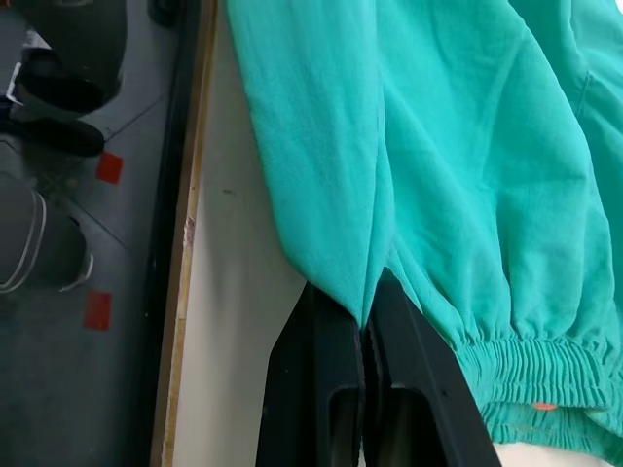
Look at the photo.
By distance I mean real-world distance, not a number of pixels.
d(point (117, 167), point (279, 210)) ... 29 in.
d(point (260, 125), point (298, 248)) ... 1 in.
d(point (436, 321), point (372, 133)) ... 2 in.
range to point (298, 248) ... 3 in.
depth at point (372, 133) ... 3 in.
